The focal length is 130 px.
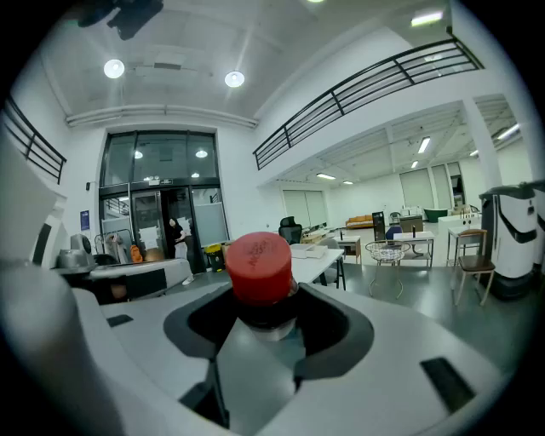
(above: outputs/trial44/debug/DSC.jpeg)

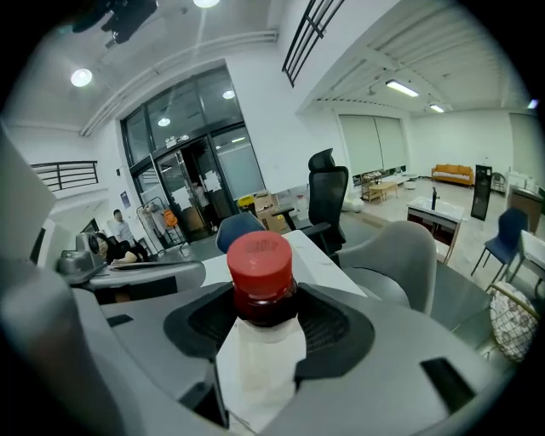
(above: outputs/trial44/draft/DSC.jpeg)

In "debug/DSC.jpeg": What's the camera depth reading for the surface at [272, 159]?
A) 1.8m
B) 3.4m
B)
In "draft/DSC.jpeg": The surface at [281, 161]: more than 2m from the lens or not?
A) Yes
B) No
A)
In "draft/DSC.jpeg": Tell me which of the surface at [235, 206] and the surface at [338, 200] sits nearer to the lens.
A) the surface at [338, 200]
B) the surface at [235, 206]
A)
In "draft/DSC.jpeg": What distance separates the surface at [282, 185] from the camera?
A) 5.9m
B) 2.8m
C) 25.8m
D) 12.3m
B)
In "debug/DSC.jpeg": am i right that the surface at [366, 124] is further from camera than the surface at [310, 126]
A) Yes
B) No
B)
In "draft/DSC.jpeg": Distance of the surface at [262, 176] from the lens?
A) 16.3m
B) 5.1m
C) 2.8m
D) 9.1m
C)
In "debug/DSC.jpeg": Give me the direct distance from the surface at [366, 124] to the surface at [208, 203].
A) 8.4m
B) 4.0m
B)
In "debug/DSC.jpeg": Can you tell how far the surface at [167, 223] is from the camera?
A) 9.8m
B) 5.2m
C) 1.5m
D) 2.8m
D)
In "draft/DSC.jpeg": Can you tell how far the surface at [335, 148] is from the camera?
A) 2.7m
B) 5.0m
A)
